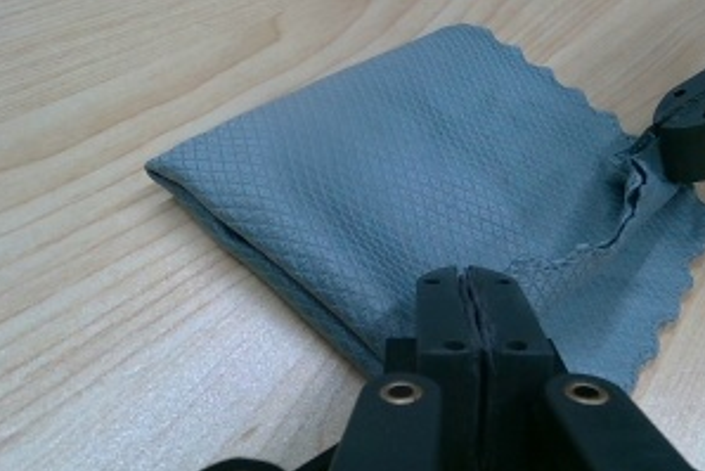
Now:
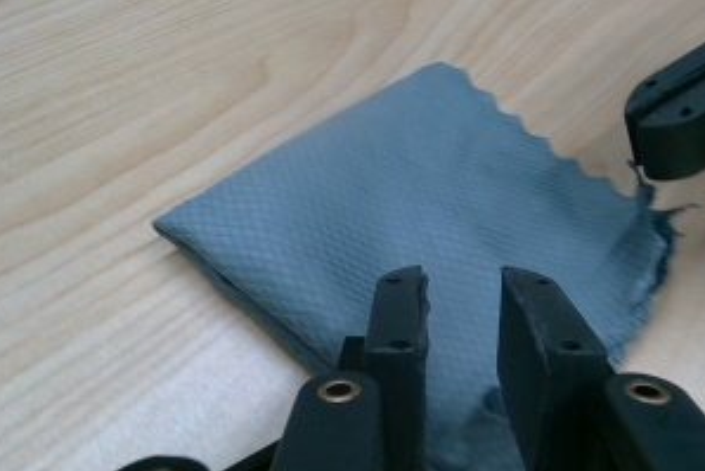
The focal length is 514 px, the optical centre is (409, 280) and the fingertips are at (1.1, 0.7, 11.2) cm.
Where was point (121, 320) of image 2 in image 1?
[111, 275]
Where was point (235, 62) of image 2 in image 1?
[246, 18]
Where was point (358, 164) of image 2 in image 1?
[373, 105]
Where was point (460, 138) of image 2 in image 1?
[486, 87]
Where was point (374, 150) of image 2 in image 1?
[391, 93]
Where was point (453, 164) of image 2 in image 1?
[479, 112]
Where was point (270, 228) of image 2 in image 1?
[268, 164]
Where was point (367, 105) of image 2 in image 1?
[388, 61]
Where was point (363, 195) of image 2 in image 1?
[378, 135]
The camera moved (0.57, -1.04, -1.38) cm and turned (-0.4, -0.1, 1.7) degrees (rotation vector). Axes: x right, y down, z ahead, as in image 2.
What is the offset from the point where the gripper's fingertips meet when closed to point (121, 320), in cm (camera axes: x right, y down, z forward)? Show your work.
In image 1: (111, 275)
Lens distortion: small
Corrected for the turn = (111, 275) rotated by (0.4, 0.1, -1.7) degrees = (112, 280)
Disparity in y = 280 - 320 = -40 px
Pixels from centre = 280 - 280 = 0 px
Depth = (focal length * move down - pixels from centre * move ahead) / disparity = (514 * (-1.04) - 0 * (-1.38)) / (-40) = (-534.56 - 0) / (-40) = -534.56 / (-40) = 13.4 cm
Right of the camera = (x - centre x) * depth / focal length = (121 - 409) * 13.4 / 514 = -7.5 cm
Down from the camera = (y - centre y) * depth / focal length = (320 - 280) * 13.4 / 514 = 1.0 cm
From the fingertips = (right, down, depth) - fingertips = (-7.5, 1.0, 13.4) - (1.1, 0.7, 11.2) = (-8.6, 0.3, 2.2) cm
Would the fingertips close on that exact spot? no
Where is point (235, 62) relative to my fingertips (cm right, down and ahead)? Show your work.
In image 1: (246, 18)
Lens distortion: small
Corrected for the turn = (246, 18) rotated by (0.4, 0.1, -1.7) degrees = (239, 19)
Disparity in y = 19 - 62 = -43 px
Pixels from centre = 19 - 280 = -261 px
Depth = (focal length * move down - pixels from centre * move ahead) / disparity = (514 * (-1.04) - (-261) * (-1.38)) / (-43) = (-534.56 - 360.18) / (-43) = -894.74 / (-43) = 20.8 cm
Right of the camera = (x - centre x) * depth / focal length = (235 - 409) * 20.8 / 514 = -7.0 cm
Down from the camera = (y - centre y) * depth / focal length = (62 - 280) * 20.8 / 514 = -8.8 cm
From the fingertips = (right, down, depth) - fingertips = (-7.0, -8.8, 20.8) - (1.1, 0.7, 11.2) = (-8.1, -9.5, 9.6) cm
Would the fingertips close on that exact spot? no
